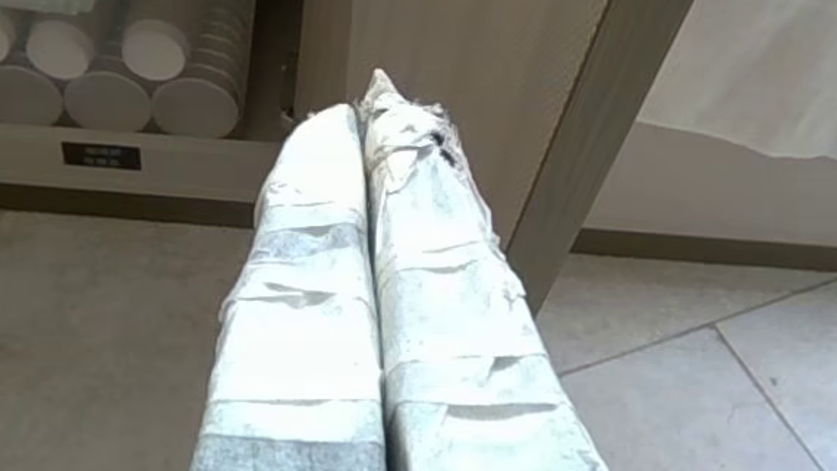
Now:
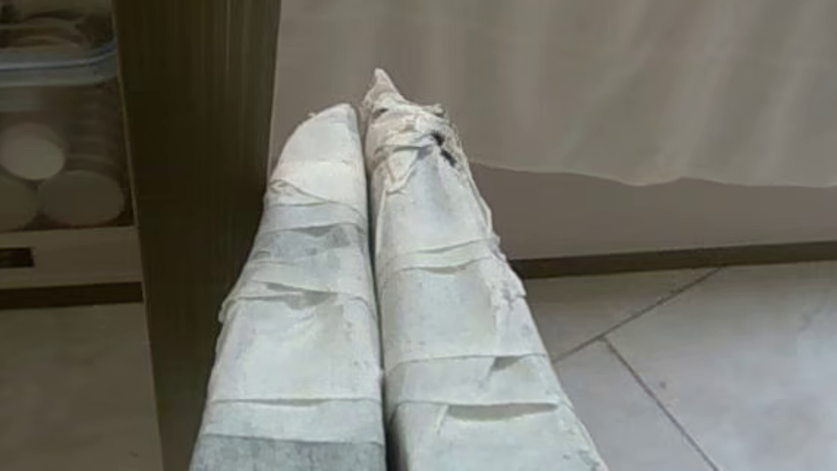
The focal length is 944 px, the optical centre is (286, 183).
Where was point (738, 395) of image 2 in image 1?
out of view
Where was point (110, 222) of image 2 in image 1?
[223, 135]
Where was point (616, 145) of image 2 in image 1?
[755, 106]
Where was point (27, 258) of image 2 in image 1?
[134, 160]
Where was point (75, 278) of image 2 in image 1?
[179, 188]
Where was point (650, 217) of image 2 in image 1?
[779, 202]
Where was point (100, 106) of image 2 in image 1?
[228, 6]
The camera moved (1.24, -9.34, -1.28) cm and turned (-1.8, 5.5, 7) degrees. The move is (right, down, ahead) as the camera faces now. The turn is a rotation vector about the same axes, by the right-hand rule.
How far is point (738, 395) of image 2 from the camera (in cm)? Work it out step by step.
Same point in image 1: out of view, so can't triangulate
Estimated depth ~ 91.4 cm
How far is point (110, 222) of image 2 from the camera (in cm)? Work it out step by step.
Same point in image 1: (223, 135)
Lens distortion: small
With the camera's turn undone = (223, 135) rotated by (1.8, -5.5, -7) degrees = (124, 118)
Parallax in y = 118 - 222 = -104 px
Pixels from centre = 118 - 183 = -65 px
Depth = (focal length * move down - pixels from centre * move ahead) / parallax = (944 * (-9.34) - (-65) * (-1.28)) / (-104) = (-8816.96 - 83.2) / (-104) = -8900.16 / (-104) = 85.6 cm
